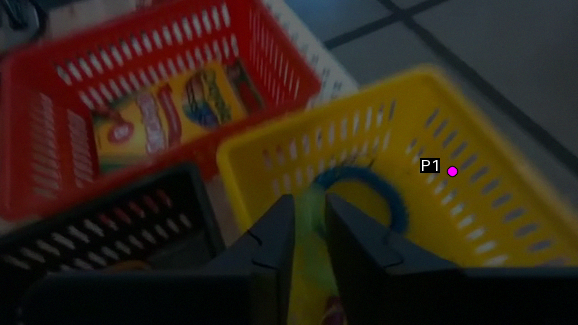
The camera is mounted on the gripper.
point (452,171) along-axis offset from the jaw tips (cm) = 4.3
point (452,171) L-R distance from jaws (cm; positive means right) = +7.4
